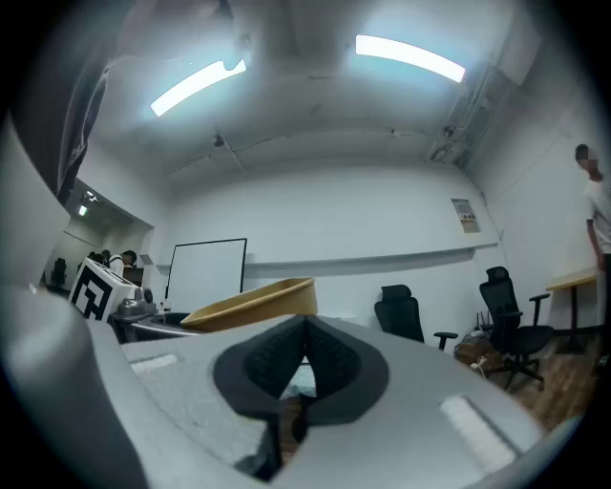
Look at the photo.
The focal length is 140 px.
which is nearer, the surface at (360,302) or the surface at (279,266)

The surface at (360,302).

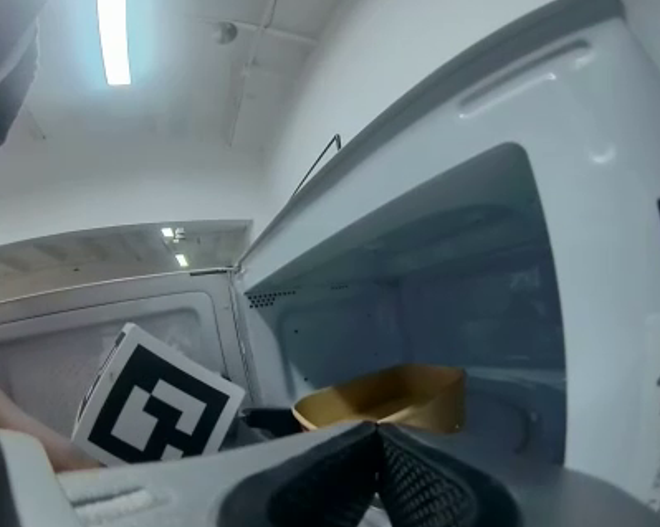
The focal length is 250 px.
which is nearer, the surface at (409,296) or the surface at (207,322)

The surface at (207,322).

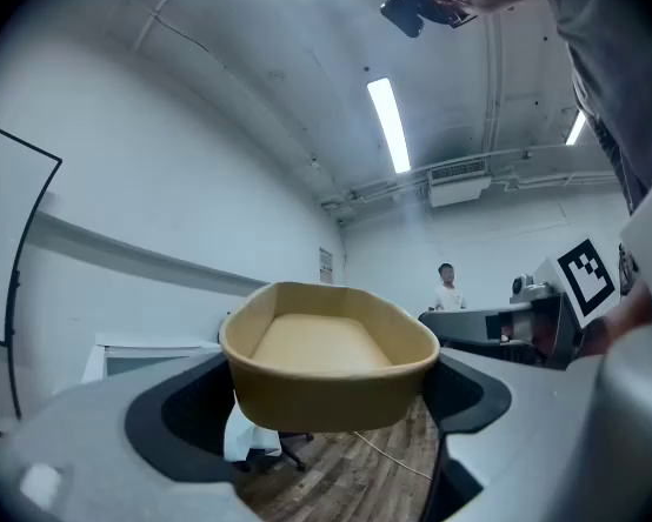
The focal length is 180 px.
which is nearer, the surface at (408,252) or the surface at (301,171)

The surface at (301,171).

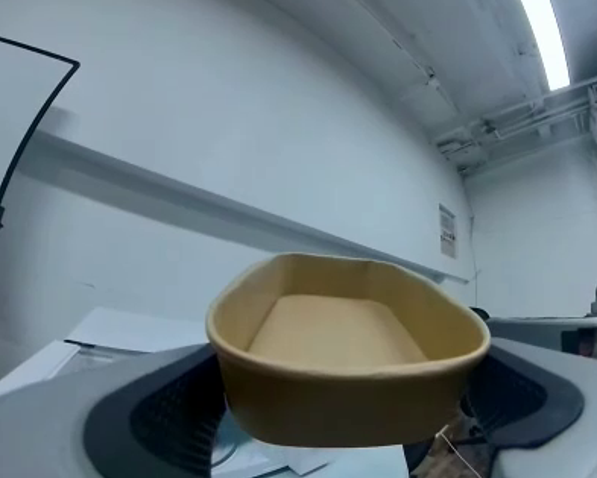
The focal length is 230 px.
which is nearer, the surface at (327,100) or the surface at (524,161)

The surface at (327,100).

